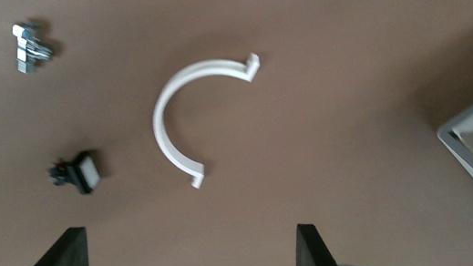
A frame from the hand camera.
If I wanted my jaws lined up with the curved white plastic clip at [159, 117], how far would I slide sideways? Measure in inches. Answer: Left: 2.4 inches
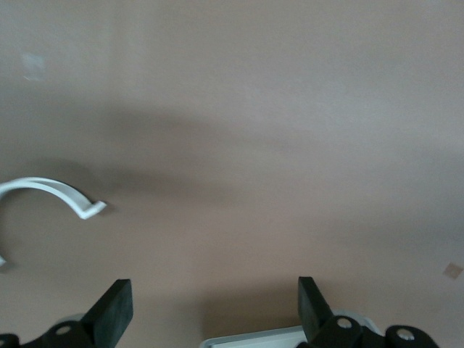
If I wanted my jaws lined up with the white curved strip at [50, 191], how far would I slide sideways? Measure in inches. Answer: Left: 9.0 inches
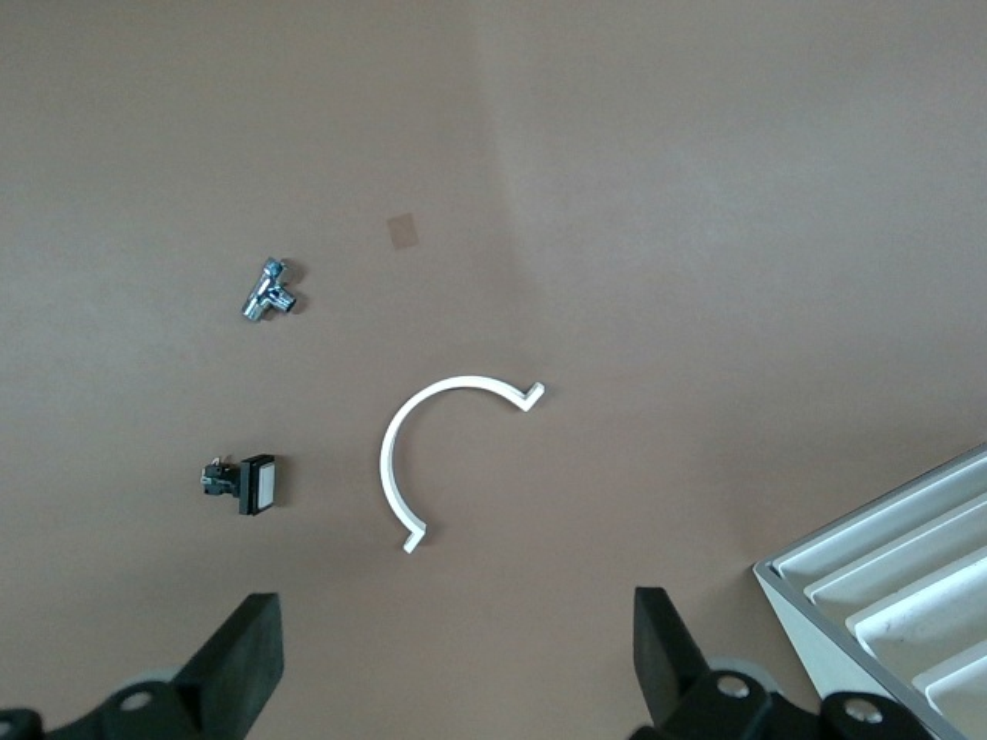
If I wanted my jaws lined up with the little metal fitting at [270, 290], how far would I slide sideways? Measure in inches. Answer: Left: 7.7 inches
